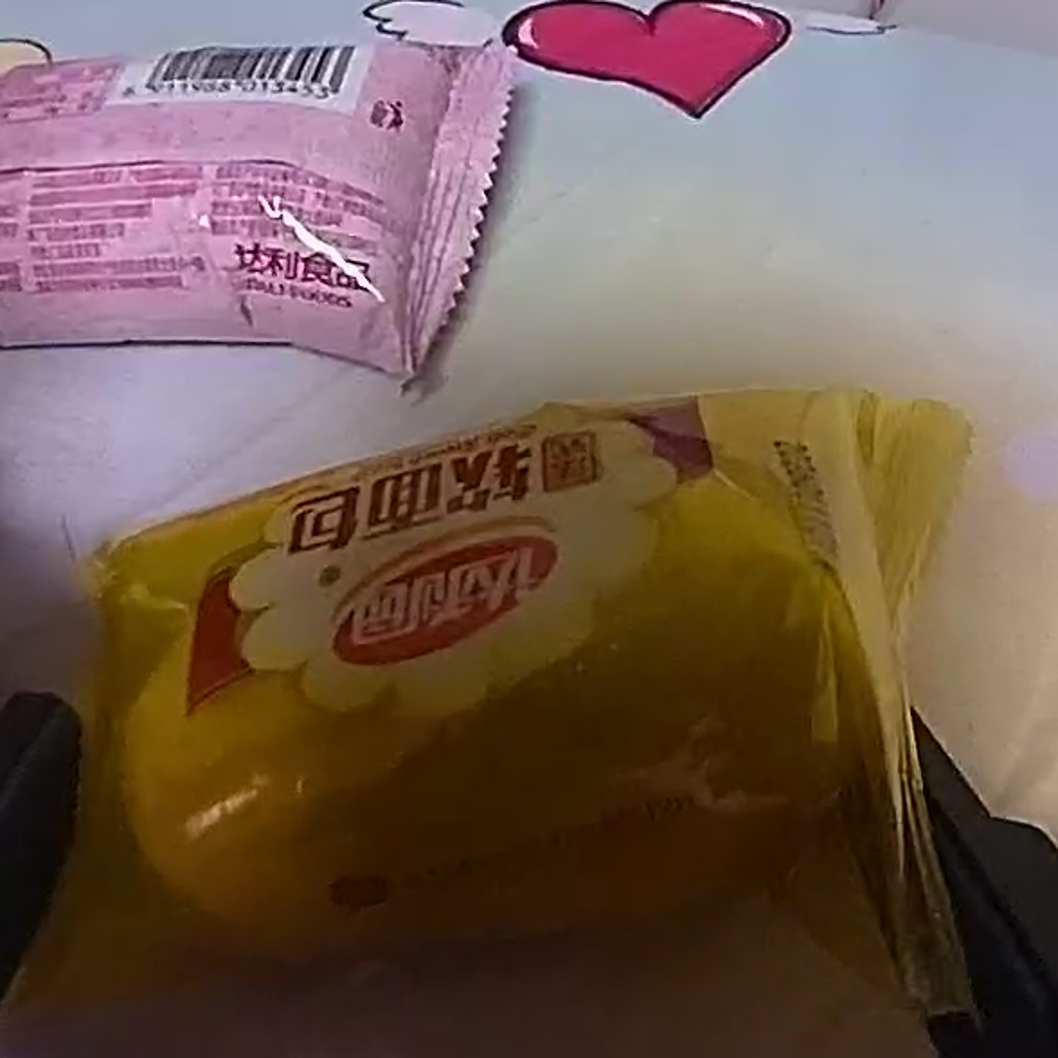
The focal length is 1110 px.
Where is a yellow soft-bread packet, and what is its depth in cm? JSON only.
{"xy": [542, 672], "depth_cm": 8.8}
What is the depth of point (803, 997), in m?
0.107
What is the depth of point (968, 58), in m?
0.206
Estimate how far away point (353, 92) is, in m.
0.163
